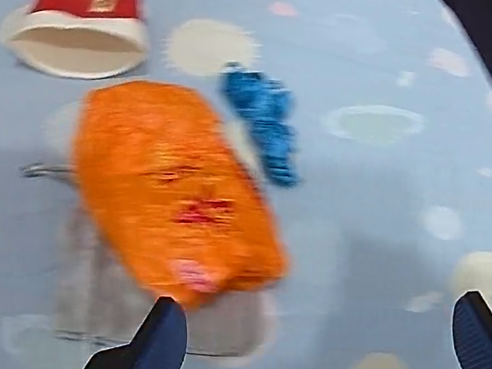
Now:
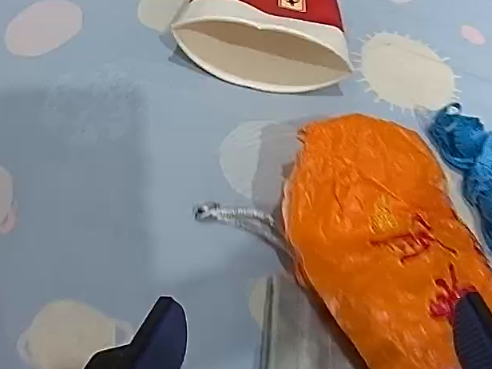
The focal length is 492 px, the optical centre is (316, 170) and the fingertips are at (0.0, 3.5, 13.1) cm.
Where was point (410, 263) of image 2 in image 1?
[167, 187]
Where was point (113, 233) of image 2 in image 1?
out of view
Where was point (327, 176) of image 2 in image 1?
[105, 128]
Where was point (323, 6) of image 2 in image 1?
[128, 5]
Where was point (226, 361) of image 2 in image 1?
[35, 273]
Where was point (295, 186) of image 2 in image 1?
[79, 139]
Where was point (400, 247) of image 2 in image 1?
[160, 176]
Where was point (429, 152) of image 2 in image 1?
[206, 104]
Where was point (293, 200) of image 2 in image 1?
[78, 150]
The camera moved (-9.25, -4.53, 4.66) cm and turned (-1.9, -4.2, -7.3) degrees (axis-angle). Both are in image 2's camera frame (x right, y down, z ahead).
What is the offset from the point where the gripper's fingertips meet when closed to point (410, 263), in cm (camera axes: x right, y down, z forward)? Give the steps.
Same point in image 1: (167, 187)
Lens distortion: small
Corrected for the turn = (167, 187) rotated by (1.9, 4.2, 7.3) degrees = (206, 154)
Shift in x = 206 − 410 = -204 px
Pixels from centre = 206 − 316 = -110 px
Depth = (focal length × move right − pixels from centre × move ahead) / shift = (492 × (-9.25) − (-110) × 4.66) / (-204) = (-4551 − (-512.6)) / (-204) = -4038.4 / (-204) = 19.8 cm
Right of the camera ≈ 3.9 cm
Down from the camera ≈ 3.9 cm
From the fingertips = (right, down, depth) − fingertips = (3.9, 3.9, 19.8) − (0.0, 3.5, 13.1) = (3.9, 0.4, 6.7) cm
Would the fingertips close on that exact spot? no
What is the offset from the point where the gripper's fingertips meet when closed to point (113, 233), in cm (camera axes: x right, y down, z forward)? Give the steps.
Same point in image 1: out of view, so can't triangulate
Depth ≈ 18.9 cm
Right of the camera ≈ -8.4 cm
Down from the camera ≈ 2.6 cm
From the fingertips = (right, down, depth) − fingertips = (-8.4, 2.6, 18.9) − (0.0, 3.5, 13.1) = (-8.4, -0.9, 5.8) cm
Would the fingertips close on that exact spot? no
